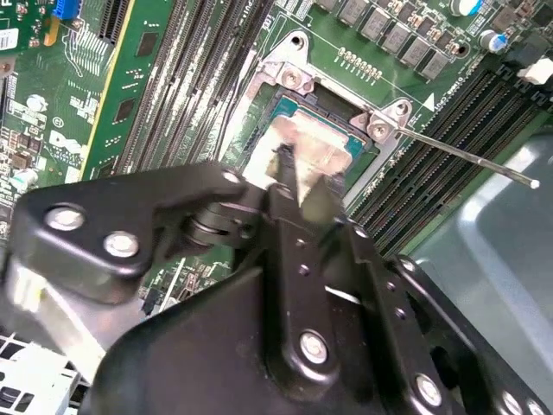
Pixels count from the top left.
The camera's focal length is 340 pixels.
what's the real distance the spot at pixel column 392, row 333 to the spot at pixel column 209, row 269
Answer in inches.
Around 6.1 in
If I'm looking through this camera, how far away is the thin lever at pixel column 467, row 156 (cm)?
Around 11.5 cm
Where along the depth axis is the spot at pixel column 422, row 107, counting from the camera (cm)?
Around 15.6 cm
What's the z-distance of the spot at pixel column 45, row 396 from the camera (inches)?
Around 8.6 in
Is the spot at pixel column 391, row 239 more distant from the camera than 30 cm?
No
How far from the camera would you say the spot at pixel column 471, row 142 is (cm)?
Around 16.1 cm
